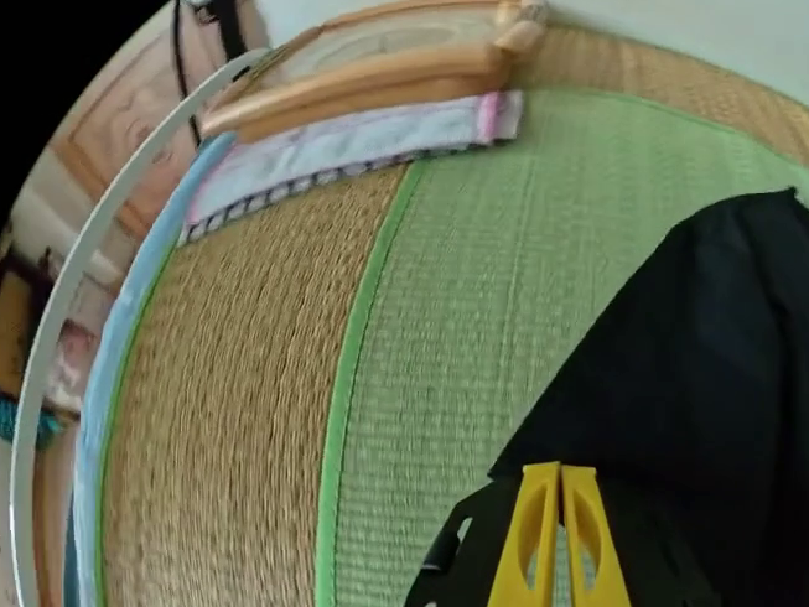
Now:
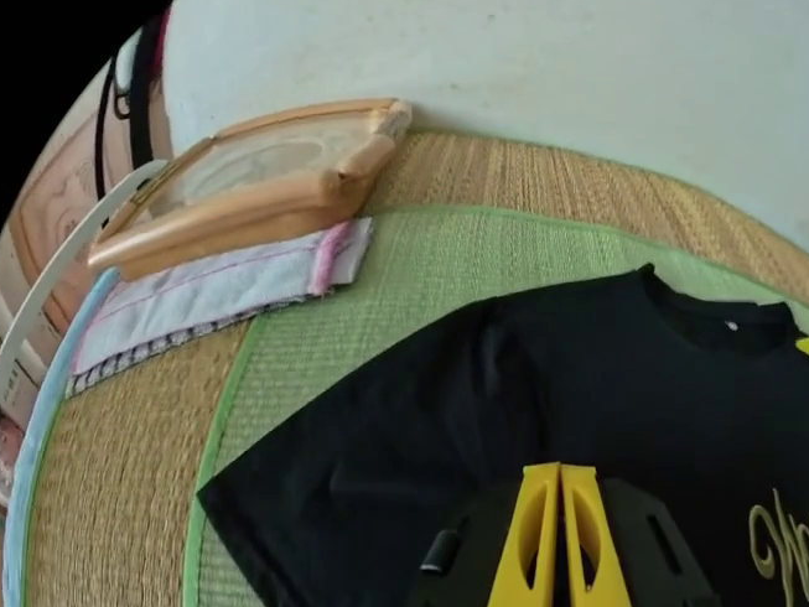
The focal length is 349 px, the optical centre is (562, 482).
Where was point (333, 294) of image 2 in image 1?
[495, 147]
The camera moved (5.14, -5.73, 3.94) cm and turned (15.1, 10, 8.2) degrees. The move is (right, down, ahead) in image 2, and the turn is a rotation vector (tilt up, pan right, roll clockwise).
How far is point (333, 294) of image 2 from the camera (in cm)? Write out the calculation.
Same point in image 1: (495, 147)
Lens distortion: too large to triangulate
Depth: about 22.9 cm
